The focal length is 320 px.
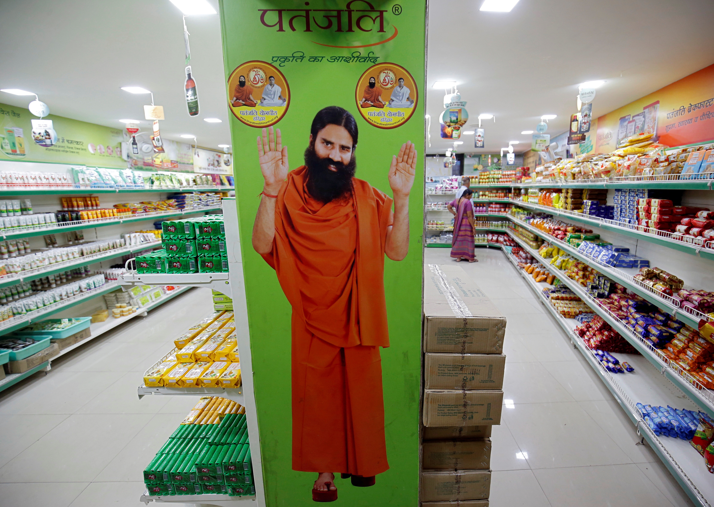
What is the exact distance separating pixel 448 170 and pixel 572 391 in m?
13.2

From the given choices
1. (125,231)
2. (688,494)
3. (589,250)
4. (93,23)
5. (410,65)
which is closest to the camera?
(410,65)

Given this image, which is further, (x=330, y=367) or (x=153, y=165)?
(x=153, y=165)

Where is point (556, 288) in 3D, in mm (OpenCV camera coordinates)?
(3237, 560, 5262)

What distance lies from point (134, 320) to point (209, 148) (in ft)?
21.8

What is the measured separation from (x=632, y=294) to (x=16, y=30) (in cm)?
606

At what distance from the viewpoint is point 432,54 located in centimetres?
348

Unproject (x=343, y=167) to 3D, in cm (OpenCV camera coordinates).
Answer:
(-6, -37, 141)

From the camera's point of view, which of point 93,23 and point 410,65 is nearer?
point 410,65

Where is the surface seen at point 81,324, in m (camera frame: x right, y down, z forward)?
(-3.63, 0.93, 4.28)

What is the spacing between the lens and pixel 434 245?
10.2 meters

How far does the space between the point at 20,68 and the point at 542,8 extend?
15.8 feet

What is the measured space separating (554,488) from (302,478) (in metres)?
1.71

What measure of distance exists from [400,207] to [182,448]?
192 cm

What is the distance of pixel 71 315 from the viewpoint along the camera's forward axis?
4977 millimetres

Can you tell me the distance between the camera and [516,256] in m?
8.07

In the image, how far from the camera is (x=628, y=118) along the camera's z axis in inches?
210

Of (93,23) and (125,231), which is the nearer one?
(93,23)

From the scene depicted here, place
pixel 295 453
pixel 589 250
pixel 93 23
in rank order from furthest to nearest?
pixel 589 250 > pixel 93 23 > pixel 295 453

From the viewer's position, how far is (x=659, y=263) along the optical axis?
3289 mm

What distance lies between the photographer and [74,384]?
11.7 ft

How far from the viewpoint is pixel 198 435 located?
2051 millimetres

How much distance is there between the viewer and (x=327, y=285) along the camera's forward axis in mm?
1489
